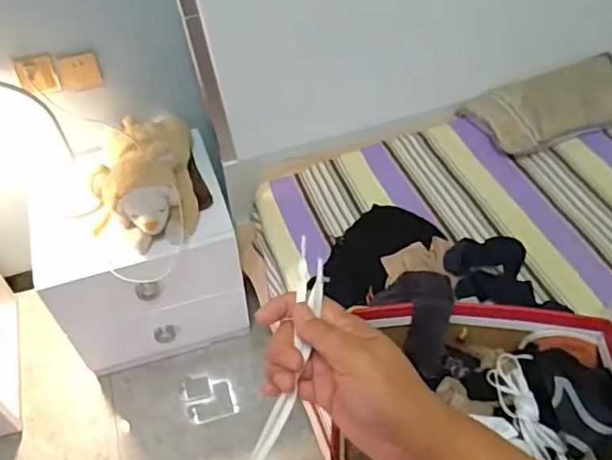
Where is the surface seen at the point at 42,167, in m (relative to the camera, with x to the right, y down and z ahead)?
(-0.623, -0.148, 1.274)

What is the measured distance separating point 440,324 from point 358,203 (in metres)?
0.48

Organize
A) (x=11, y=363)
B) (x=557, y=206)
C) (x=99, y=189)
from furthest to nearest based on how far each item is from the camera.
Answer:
(x=11, y=363)
(x=557, y=206)
(x=99, y=189)

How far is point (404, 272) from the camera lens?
112.7cm

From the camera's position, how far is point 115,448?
4.639 ft

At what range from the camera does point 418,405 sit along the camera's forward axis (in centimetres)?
35.1

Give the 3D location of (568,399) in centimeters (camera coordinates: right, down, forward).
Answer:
(35.9, 23.4, 80.9)

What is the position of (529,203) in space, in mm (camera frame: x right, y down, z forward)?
(505, -60, 1350)

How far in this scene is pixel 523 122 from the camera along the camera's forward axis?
4.717 ft

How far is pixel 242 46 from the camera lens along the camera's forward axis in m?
1.27

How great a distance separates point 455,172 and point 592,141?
0.35 metres

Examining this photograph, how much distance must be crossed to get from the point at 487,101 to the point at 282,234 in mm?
636

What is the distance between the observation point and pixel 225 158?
1.40 meters

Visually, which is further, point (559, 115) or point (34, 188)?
point (559, 115)

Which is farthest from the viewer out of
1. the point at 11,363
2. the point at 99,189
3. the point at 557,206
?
the point at 11,363

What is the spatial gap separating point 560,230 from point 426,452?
3.522 ft

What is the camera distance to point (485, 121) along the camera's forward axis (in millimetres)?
1453

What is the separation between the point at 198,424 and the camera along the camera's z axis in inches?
57.38

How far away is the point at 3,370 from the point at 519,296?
1343 millimetres

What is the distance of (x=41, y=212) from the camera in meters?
1.26

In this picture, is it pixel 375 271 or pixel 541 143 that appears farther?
pixel 541 143

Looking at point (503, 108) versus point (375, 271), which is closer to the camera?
point (375, 271)

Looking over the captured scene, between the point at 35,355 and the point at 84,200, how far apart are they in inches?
22.51
